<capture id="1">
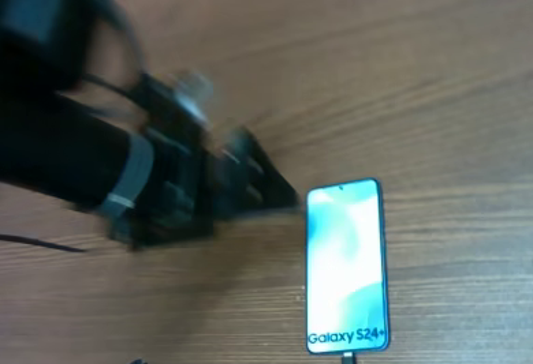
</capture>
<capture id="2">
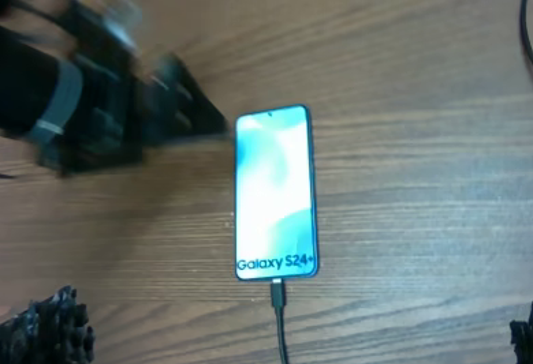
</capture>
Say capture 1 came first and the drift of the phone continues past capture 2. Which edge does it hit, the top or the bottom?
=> the top
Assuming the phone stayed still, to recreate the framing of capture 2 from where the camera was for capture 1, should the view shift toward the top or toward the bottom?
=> toward the bottom
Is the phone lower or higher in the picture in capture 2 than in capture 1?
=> higher
